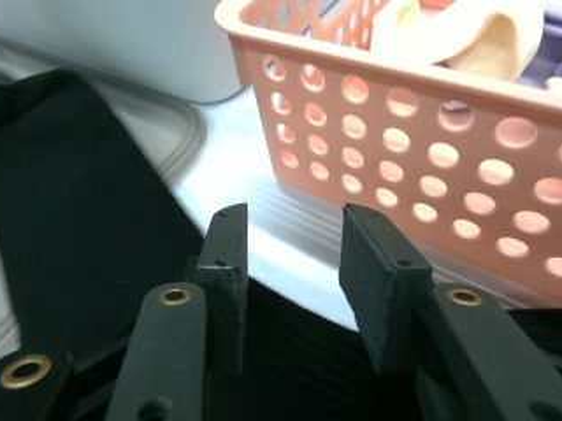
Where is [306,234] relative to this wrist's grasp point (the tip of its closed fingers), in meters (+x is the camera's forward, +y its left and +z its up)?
(0.060, -0.008, -0.002)

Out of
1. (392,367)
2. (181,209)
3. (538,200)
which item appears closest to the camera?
(392,367)

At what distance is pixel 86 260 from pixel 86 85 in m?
0.137

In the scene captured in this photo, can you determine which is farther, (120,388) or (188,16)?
(188,16)

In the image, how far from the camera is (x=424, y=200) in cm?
13.9

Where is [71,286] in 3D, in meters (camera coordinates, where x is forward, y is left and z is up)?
(0.163, 0.093, -0.034)

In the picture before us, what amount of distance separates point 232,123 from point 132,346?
0.179 metres

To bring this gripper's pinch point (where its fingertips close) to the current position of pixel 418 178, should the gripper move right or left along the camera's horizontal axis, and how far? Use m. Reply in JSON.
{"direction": "right", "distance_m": 0.044}

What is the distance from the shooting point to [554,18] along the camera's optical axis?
176 mm

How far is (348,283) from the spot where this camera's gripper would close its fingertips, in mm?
20

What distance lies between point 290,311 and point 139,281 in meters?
0.068

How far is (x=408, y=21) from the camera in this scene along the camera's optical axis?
214 mm

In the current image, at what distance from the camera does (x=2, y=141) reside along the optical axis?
0.221 meters

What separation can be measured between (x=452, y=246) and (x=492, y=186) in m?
0.038

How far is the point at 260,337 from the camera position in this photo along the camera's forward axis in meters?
0.137

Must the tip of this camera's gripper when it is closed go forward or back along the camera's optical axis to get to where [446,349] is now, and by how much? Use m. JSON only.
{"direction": "back", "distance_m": 0.049}

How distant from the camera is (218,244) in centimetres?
8.5

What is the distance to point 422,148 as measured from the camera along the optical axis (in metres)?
0.122

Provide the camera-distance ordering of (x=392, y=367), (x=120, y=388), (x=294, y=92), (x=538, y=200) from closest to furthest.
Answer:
(x=120, y=388), (x=392, y=367), (x=538, y=200), (x=294, y=92)

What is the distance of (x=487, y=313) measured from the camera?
0.067 meters

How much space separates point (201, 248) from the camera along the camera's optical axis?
17.0 centimetres

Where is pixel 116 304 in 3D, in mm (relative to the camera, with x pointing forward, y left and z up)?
(157, 69, -40)

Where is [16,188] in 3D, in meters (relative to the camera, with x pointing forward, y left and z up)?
(0.200, 0.145, 0.012)

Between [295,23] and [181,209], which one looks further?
[181,209]

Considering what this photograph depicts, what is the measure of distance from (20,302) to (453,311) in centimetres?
17.3

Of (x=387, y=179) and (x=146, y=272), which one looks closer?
(x=387, y=179)

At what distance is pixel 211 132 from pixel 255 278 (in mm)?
99
